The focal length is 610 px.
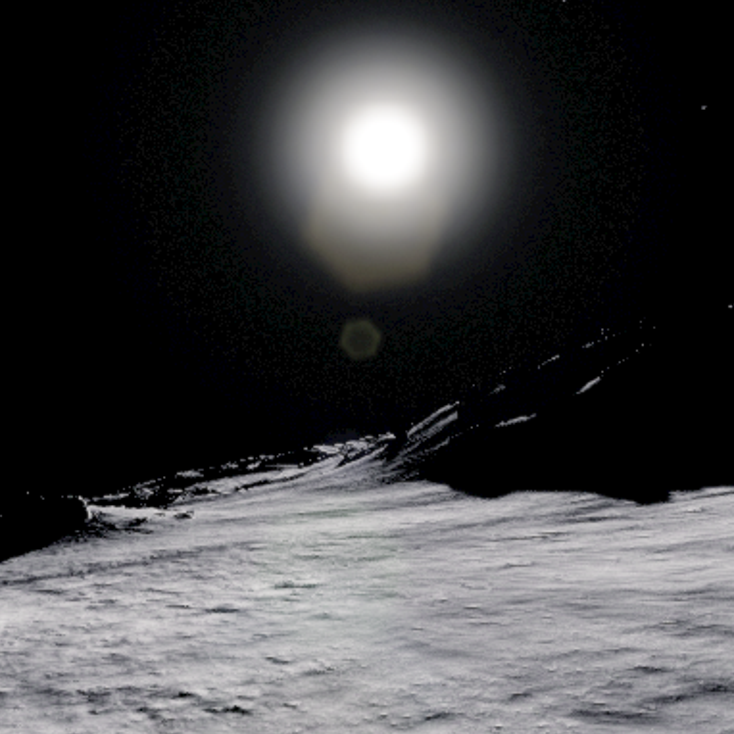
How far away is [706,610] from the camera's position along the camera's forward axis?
12799mm

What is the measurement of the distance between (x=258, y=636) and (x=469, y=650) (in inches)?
207

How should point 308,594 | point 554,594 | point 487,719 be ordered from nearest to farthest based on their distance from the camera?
1. point 487,719
2. point 554,594
3. point 308,594

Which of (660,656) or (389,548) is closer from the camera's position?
(660,656)

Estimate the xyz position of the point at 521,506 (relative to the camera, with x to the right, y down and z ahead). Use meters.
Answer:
(9.01, 8.59, 35.84)

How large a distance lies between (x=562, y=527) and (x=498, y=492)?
58.2 feet

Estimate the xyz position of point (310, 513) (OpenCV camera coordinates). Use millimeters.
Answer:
(-4458, 11967, 47093)

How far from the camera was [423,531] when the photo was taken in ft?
100

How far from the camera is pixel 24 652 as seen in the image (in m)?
15.1

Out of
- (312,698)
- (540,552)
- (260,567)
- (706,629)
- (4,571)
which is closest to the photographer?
(312,698)

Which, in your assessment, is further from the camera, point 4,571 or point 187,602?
point 4,571

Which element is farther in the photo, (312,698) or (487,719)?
(312,698)

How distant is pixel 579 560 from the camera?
1945 centimetres

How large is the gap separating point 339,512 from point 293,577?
24.7m

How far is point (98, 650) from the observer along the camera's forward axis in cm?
1450

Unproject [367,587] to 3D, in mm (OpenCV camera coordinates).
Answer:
(7, 7025, 18696)

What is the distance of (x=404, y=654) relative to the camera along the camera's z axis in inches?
470

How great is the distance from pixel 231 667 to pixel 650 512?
21.3 meters

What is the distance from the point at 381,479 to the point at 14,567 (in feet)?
126

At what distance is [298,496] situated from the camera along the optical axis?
65.7 metres

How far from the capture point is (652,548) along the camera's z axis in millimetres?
19941

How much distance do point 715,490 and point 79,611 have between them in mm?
27319

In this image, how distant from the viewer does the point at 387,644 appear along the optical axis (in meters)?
12.7
